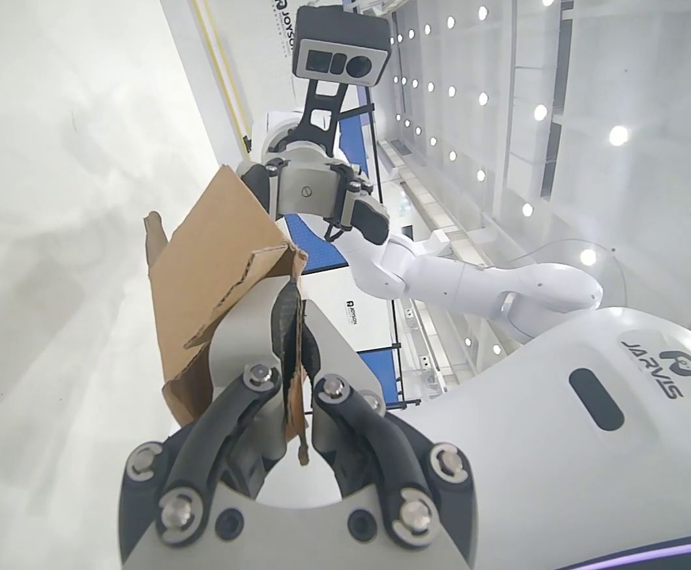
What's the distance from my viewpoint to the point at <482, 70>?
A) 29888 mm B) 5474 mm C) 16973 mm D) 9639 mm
B
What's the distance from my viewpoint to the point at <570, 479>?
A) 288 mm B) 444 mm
A
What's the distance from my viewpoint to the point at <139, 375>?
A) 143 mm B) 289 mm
B
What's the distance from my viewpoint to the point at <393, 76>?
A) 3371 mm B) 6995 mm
B
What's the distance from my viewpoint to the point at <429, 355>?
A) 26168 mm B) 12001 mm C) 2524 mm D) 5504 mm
D
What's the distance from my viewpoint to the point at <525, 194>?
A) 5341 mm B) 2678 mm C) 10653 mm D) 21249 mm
A
